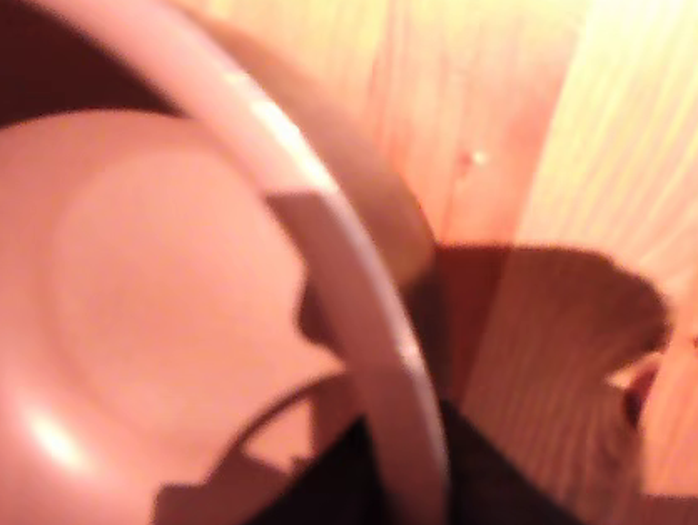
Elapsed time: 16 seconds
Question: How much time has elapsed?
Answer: 16 seconds have elapsed.

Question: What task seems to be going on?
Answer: The gripper seems to be grasping or about to grasp a round container by its rim.

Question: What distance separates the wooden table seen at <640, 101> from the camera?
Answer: Roughly 0.169 m.

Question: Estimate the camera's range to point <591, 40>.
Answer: Roughly 0.169 m.

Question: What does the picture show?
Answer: A blurry close-up shows the rim and inside of a pale pinkish round container on a wooden surface, with dark gripper tips at the bottom and shadows cast across the scene.

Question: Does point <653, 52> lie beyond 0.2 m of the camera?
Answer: No.

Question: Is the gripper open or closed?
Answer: The gripper's dark tips look parted, with the container's rim between them.

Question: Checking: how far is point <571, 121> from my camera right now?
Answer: Roughly 0.175 m.

